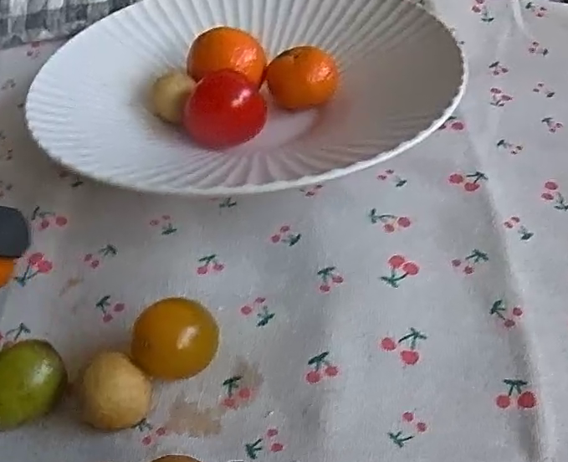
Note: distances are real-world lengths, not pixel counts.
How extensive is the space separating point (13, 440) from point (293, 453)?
0.323ft

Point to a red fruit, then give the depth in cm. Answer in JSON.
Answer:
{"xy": [223, 109], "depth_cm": 28.6}

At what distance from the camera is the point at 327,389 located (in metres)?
0.204

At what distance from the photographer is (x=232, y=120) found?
288mm

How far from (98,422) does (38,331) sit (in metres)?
0.062

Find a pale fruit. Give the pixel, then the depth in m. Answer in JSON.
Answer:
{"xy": [115, 392], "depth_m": 0.190}

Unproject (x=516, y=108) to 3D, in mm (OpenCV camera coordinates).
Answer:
(127, -69, 321)

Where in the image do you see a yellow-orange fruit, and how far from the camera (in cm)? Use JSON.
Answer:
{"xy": [176, 337], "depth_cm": 20.1}

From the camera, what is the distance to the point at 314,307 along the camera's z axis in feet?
0.758

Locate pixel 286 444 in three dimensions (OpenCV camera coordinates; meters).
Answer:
(0.002, 0.067, 0.191)

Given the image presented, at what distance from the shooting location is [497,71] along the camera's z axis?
34.9cm

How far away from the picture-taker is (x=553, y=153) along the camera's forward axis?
0.958 feet

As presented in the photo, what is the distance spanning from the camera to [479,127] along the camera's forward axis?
31.1cm

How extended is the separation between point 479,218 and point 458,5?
17.6 cm

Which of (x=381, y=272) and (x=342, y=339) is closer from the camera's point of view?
(x=342, y=339)

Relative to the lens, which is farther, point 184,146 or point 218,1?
point 218,1

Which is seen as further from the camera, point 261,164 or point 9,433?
point 261,164

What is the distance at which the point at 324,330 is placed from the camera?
0.223 meters

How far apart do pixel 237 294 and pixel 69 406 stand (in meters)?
0.077

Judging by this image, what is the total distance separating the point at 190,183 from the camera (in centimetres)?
23.6

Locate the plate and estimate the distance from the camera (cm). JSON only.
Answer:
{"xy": [89, 118], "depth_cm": 29.4}
